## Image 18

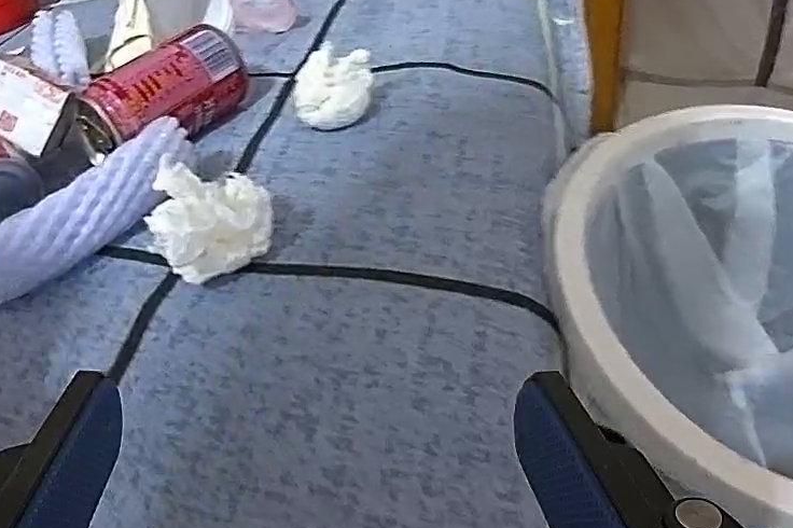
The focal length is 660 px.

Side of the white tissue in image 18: left.
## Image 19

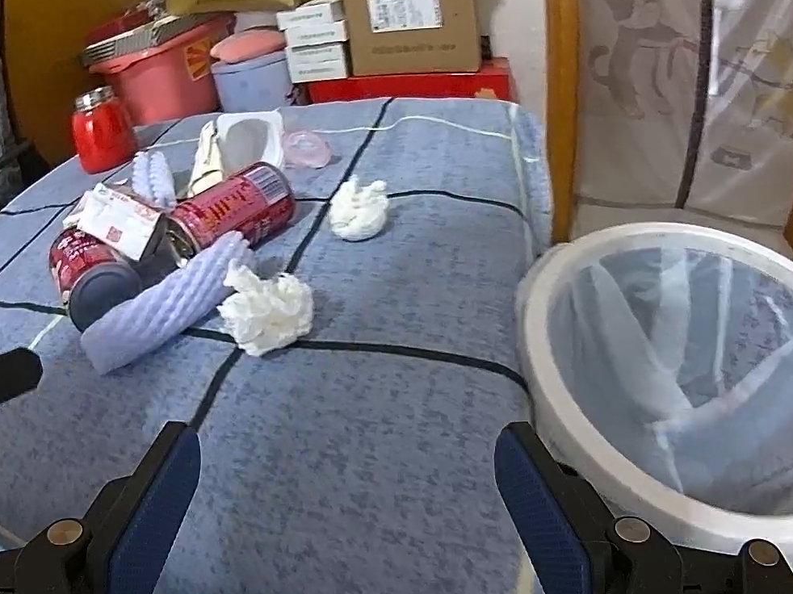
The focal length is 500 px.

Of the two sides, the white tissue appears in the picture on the left.
